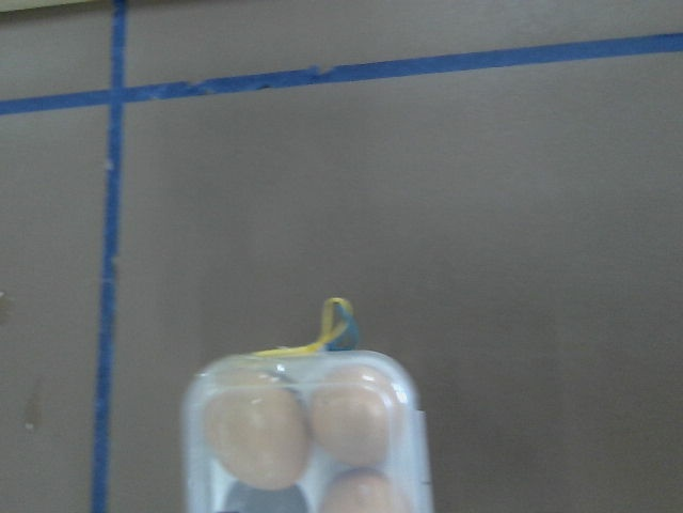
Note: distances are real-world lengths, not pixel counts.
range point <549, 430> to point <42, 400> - 0.29 m
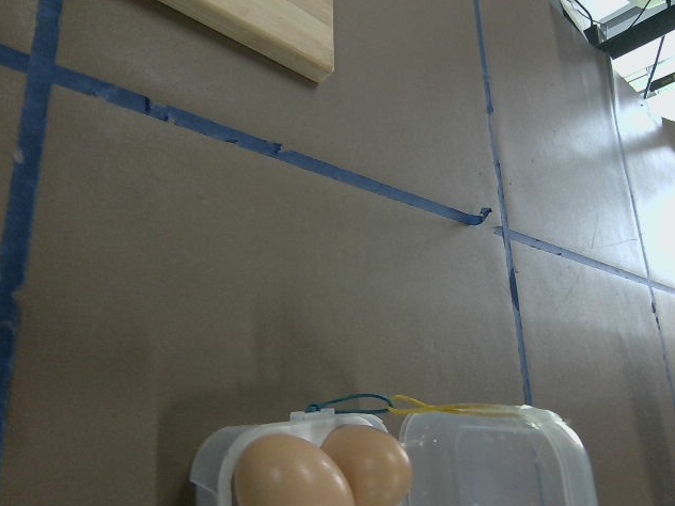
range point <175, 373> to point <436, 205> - 0.26 m
